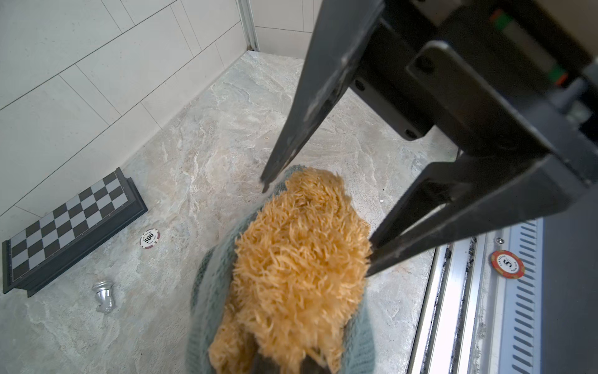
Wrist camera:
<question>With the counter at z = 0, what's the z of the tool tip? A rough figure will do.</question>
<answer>10 inches</answer>
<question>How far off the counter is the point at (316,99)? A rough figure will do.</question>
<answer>12 inches</answer>
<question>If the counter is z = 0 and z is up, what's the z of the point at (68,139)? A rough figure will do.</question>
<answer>4 inches</answer>
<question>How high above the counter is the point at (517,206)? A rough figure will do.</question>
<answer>11 inches</answer>
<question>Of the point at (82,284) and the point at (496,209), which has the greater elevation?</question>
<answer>the point at (496,209)</answer>
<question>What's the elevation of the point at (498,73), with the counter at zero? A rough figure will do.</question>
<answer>13 inches</answer>
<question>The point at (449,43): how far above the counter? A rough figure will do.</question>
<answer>13 inches</answer>
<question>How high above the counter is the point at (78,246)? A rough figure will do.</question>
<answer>1 inch</answer>
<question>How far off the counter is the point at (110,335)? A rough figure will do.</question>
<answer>0 inches</answer>
